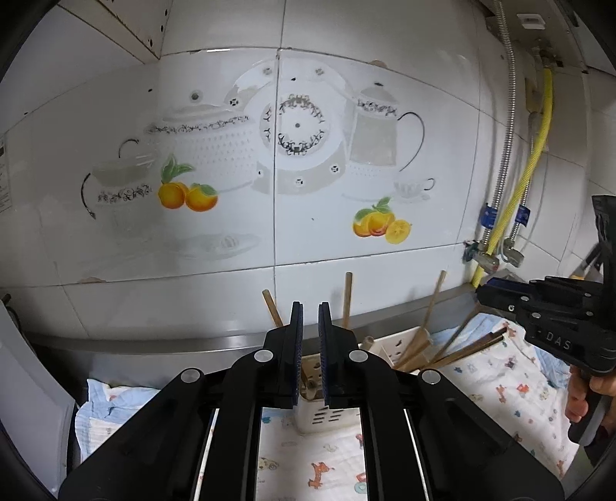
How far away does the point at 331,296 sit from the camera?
0.339 meters

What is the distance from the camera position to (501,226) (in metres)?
0.378

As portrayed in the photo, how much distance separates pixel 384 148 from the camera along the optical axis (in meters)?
0.259

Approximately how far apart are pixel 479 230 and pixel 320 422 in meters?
0.437

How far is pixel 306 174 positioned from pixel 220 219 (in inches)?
4.11

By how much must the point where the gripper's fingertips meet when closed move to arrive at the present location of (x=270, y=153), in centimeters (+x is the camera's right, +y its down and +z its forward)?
(-4.0, -13.2, 9.5)

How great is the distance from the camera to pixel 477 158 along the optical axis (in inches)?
12.30

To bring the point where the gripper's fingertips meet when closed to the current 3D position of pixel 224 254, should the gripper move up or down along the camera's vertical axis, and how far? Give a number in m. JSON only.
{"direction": "up", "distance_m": 0.029}

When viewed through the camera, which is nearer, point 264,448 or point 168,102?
point 168,102

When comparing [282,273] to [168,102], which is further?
[282,273]

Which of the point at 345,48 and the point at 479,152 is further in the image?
the point at 479,152

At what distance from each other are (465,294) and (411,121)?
387 millimetres

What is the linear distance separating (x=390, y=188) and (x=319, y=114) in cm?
13.2

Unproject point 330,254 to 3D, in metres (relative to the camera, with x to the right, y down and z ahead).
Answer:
(0.025, 0.006, 0.305)

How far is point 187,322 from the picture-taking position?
0.286 metres

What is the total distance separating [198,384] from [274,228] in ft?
0.705

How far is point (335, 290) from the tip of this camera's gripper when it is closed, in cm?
21.0

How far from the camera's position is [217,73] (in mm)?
170

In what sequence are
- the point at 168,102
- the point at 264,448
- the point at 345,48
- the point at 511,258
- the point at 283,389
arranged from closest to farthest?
1. the point at 283,389
2. the point at 168,102
3. the point at 345,48
4. the point at 264,448
5. the point at 511,258

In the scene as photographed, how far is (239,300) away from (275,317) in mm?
84

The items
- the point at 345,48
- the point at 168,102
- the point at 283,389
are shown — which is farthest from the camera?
the point at 345,48

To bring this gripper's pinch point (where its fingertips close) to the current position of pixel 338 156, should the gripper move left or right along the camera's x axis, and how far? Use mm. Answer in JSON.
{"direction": "right", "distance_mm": 31}

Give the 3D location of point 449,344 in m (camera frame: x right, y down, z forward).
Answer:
(0.174, 0.118, 0.243)

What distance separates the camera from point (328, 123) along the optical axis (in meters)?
0.228

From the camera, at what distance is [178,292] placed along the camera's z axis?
26.2cm

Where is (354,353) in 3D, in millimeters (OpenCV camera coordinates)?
(16, 38, 80)

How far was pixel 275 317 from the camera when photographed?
0.768 ft
